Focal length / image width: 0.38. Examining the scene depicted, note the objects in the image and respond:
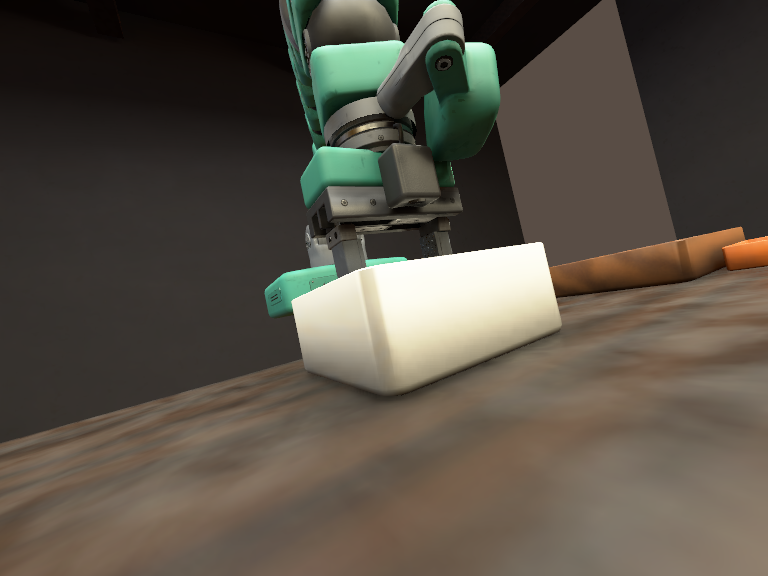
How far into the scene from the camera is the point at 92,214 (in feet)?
8.487

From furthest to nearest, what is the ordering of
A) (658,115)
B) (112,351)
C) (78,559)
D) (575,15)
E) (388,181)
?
(575,15) → (658,115) → (112,351) → (388,181) → (78,559)

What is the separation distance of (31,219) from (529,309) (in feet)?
11.846

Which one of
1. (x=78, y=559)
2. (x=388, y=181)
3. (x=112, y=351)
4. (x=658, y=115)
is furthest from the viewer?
(x=658, y=115)

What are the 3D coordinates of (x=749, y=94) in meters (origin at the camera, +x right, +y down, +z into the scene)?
(3.497, -1.851, 2.989)

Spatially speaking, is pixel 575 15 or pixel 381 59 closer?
pixel 381 59

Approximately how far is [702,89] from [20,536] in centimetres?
510.9

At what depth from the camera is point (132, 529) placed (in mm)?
79

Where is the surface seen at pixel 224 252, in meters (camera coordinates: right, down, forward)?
(-1.550, -0.345, 3.035)

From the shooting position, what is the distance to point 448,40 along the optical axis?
15.7cm

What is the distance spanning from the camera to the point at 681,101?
3387mm

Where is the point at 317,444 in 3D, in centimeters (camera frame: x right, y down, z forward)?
(-2.3, 5.4, 10.8)

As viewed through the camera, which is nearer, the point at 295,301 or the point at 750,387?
the point at 750,387

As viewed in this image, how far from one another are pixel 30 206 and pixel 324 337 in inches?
139.73

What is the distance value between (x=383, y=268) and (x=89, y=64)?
4.125 metres

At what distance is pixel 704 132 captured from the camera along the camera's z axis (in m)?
3.278

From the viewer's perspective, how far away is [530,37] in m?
4.314

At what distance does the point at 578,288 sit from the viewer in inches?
15.30

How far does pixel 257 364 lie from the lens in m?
3.036

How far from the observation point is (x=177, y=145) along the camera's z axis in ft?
9.740

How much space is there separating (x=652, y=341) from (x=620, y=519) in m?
0.124

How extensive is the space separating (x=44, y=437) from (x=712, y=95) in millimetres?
5101

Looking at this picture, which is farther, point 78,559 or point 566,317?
point 566,317
